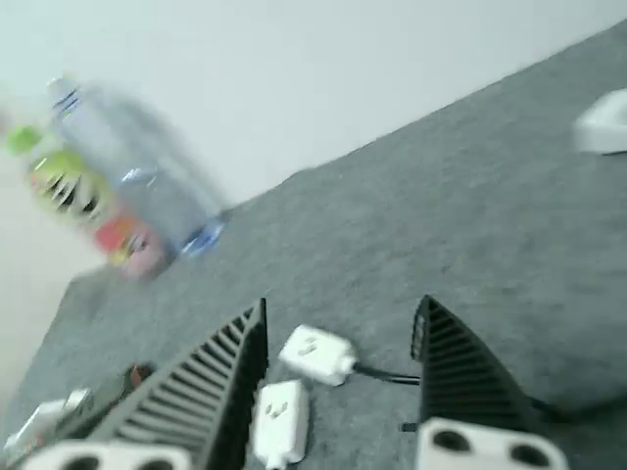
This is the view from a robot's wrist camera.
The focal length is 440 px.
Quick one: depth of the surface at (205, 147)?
52.1 centimeters
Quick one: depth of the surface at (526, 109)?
41.7 centimeters
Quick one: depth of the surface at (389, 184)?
43.2 centimeters
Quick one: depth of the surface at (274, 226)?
47.0 centimeters
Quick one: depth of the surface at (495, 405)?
8.4 centimeters
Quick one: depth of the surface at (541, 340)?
26.4 centimeters
